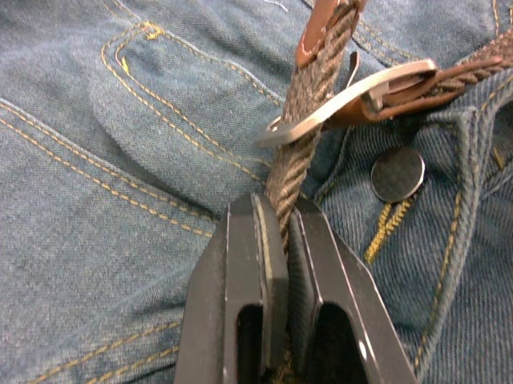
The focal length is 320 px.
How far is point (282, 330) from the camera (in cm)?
6.5
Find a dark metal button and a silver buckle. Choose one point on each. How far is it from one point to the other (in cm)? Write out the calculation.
Dark metal button: at (399, 174), depth ≈ 8.7 cm
Silver buckle: at (353, 91), depth ≈ 7.4 cm
Difference across the image ≈ 2.5 cm
Depth difference = 8.7 − 7.4 = 1.3 cm
Total distance = √(difference across the image² + depth difference²) = √(2.5² + 1.3²) = 2.8 cm
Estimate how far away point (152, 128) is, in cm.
12.4
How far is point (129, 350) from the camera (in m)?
0.084
